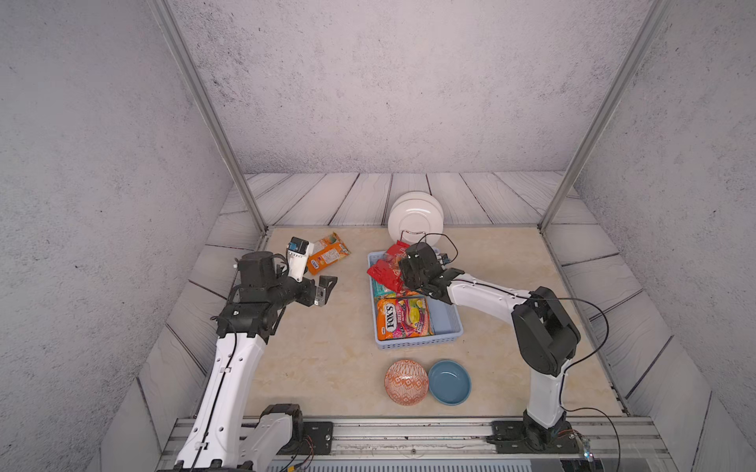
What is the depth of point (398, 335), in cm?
86.0
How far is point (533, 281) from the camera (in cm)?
106.5
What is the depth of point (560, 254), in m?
1.187
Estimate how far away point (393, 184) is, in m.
1.111
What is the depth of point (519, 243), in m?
1.187
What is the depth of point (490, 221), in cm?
126.8
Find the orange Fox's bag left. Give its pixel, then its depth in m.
(397, 318), 0.896 m
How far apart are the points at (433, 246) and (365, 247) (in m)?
0.270
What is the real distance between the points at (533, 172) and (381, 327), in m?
0.774
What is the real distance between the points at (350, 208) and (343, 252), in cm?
19.1
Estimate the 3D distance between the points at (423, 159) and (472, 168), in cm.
18.1
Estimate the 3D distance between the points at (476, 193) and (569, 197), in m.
0.341
